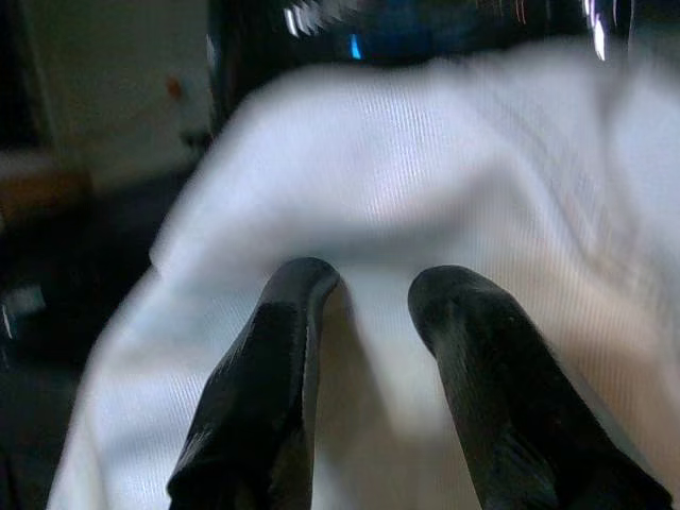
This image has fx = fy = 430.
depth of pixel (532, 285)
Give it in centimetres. 10.0 cm
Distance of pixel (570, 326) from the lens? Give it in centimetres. 9.8 cm
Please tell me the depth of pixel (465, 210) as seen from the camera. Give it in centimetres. 10.0 cm
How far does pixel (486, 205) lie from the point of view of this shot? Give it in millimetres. 100 mm
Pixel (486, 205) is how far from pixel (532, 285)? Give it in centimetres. 2.2 cm
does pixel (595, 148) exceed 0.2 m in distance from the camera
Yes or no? no
